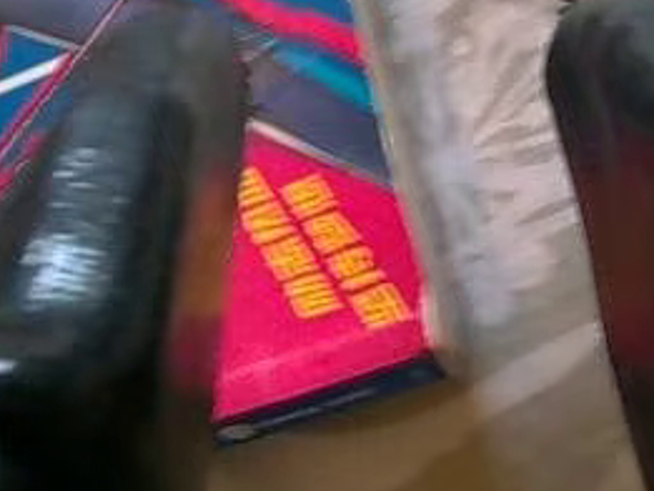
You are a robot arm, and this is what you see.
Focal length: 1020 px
Is the point at (211, 68) nearer the camera than the point at (339, 377) is?
1. No
2. Yes
2. Yes
i need the depth for the point at (432, 361)
1. 14.6 centimeters
2. 3.2 centimeters
3. 8.8 centimeters
4. 5.4 centimeters
1. 14.6 centimeters
Which of these is closer to the viewer: the point at (640, 88) or the point at (497, 181)?
1. the point at (497, 181)
2. the point at (640, 88)
2. the point at (640, 88)
Which lies at a shorter distance from the camera: the point at (146, 286) or the point at (261, 141)?
1. the point at (261, 141)
2. the point at (146, 286)
2. the point at (146, 286)
